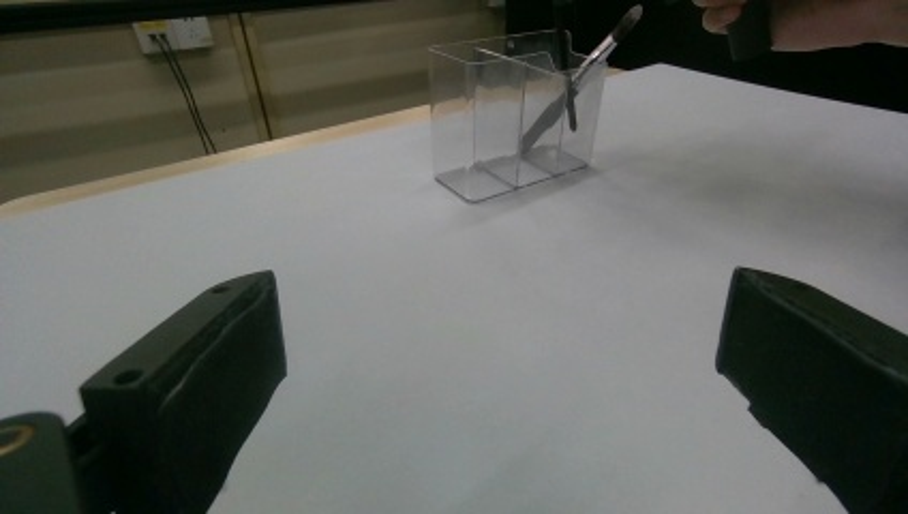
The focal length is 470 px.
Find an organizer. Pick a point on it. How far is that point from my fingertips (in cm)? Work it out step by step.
Where the fingertips would meet: at (494, 288), depth ~ 11.4 cm
Organizer: at (482, 118), depth ~ 30.7 cm
Ahead = object depth - fingertip depth = 30.7 - 11.4 = 19.3 cm
Right of the fingertips ~ 0.9 cm
Down from the fingertips ~ -9.9 cm
Distance = sqrt(ahead**2 + right**2 + down**2) = sqrt(19.3**2 + 0.9**2 + (-9.9)**2) = 21.7 cm
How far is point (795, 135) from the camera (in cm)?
44.8
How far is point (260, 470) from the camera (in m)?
0.18
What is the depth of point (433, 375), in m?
0.21
